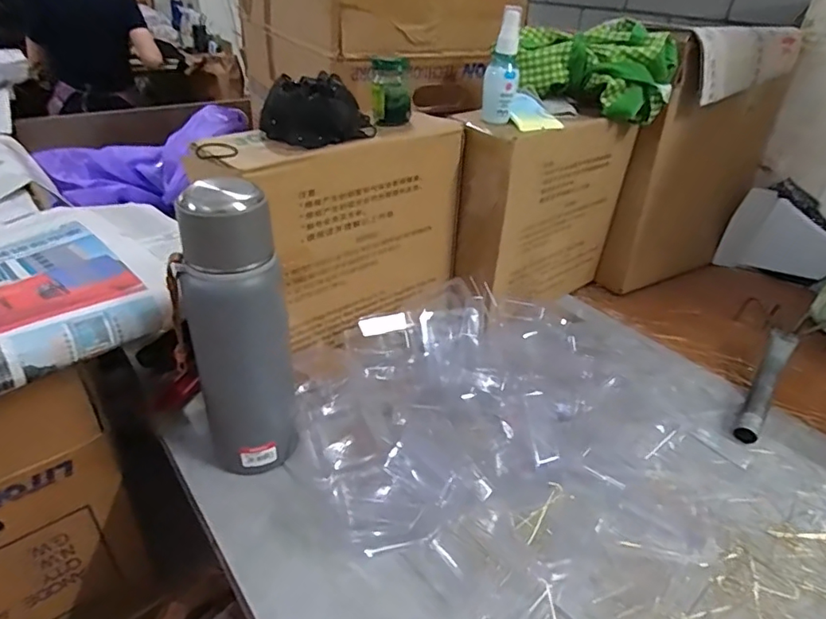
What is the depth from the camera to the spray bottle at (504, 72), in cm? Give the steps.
Edge pixels: (507, 5), (500, 125)
Physical size parallel to the image plane ≈ 13.6 cm
Apparent size = sqrt((507 - 500)^2 + (125 - 5)^2) = 120 px
Focal length ≈ 530 px
Depth = focal length * physical size / apparent size = 530 * 13.6 / 120 = 60.1 cm
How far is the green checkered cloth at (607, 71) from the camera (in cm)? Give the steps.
Edge pixels: (519, 38), (673, 81)
Physical size parallel to the image plane ≈ 20.8 cm
Apparent size = sqrt((673 - 519)^2 + (81 - 38)^2) = 160 px
Depth = focal length * physical size / apparent size = 530 * 20.8 / 160 = 68.9 cm
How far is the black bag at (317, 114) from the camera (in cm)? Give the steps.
Edge pixels: (258, 126), (370, 118)
Physical size parallel to the image plane ≈ 11.1 cm
Apparent size = sqrt((370 - 258)^2 + (126 - 118)^2) = 112 px
Depth = focal length * physical size / apparent size = 530 * 11.1 / 112 = 52.5 cm
